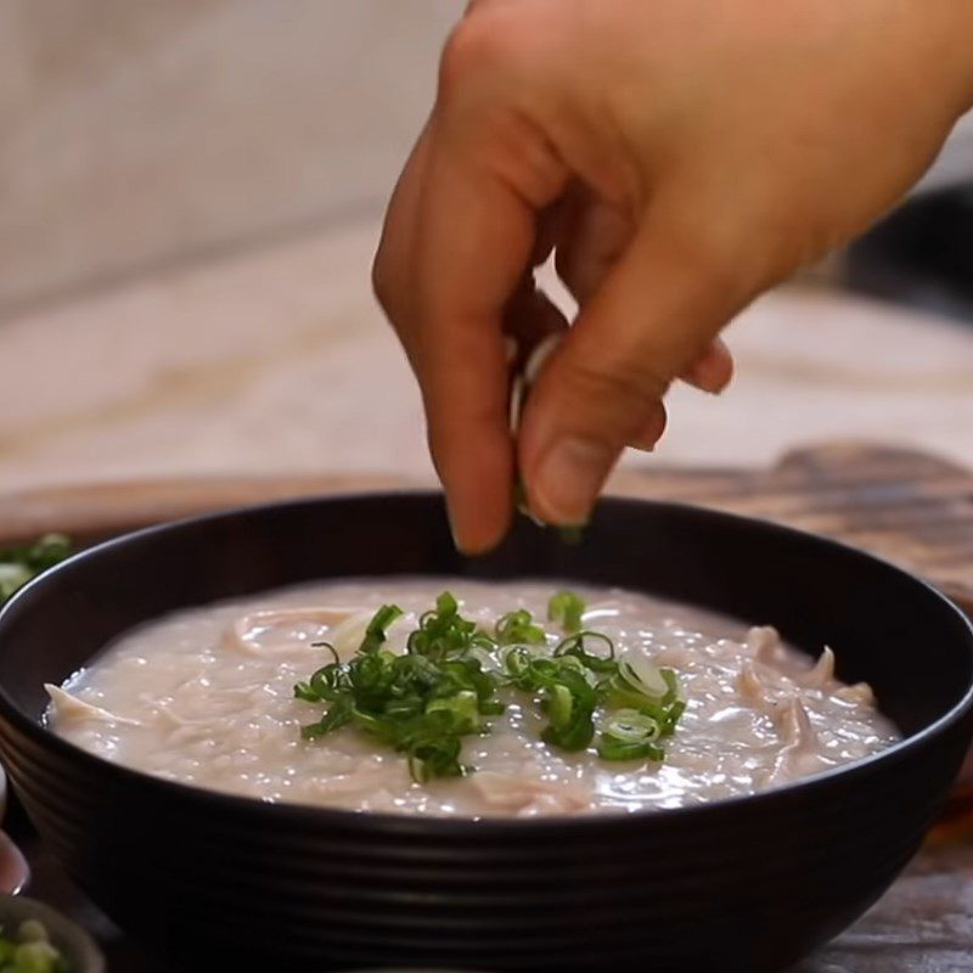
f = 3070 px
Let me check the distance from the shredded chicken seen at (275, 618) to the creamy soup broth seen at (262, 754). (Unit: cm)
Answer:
7.5 centimetres
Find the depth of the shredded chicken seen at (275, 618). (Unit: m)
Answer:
0.597 metres
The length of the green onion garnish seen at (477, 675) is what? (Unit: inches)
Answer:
2.6 inches
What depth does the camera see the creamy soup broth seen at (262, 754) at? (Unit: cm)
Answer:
52.5 centimetres
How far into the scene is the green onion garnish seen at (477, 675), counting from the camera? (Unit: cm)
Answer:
53.7 centimetres
